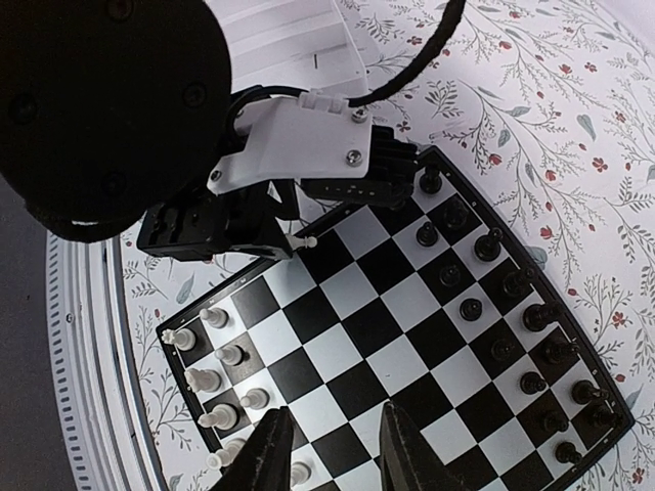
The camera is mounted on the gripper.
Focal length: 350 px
1. Does point [85, 380] appear deeper in the image than point [166, 226]? (Y/N)
Y
2. Point [443, 403] is how far from the camera in m?
0.207
3. How far back from the lens is point [527, 397] in m?
0.195
4. Under 0.2 m from the camera, point [179, 339]? (Y/N)
N
5. I want to know how far point [85, 380] is from point [527, 397]. I need it in m.
0.397
